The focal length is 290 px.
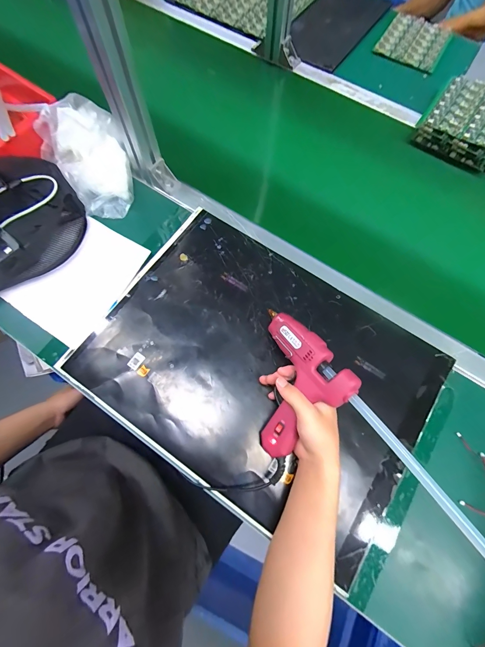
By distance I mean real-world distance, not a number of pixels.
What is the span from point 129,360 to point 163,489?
0.248 metres

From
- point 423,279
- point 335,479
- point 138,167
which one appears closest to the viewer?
point 335,479

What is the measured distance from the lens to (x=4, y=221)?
485mm

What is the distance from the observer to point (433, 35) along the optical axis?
719 mm

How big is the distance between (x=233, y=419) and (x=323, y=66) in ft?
2.562

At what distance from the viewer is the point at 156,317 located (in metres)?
0.473

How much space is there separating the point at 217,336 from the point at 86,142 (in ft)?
1.419

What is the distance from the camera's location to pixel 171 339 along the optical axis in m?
0.463

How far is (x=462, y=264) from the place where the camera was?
3.091 ft

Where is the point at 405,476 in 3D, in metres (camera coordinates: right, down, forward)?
(0.223, 0.210, 0.403)

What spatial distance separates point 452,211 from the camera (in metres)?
0.889

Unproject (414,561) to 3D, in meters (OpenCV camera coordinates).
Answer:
(0.219, 0.303, 0.374)

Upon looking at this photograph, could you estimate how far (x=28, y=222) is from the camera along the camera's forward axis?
0.512m

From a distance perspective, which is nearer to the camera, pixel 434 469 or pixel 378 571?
pixel 378 571

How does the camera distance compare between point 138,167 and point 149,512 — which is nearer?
point 149,512

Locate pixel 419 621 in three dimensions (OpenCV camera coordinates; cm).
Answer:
(21.4, 36.0, 35.5)

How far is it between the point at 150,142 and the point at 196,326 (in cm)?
32.3

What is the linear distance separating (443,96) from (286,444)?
0.749m

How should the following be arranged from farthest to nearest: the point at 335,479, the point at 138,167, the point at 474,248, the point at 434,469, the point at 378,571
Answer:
1. the point at 474,248
2. the point at 138,167
3. the point at 434,469
4. the point at 378,571
5. the point at 335,479

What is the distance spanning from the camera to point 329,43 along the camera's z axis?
69.7 centimetres

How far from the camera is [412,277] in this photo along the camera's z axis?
1029 mm

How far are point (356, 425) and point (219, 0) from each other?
3.368 ft

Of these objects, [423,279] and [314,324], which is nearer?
[314,324]
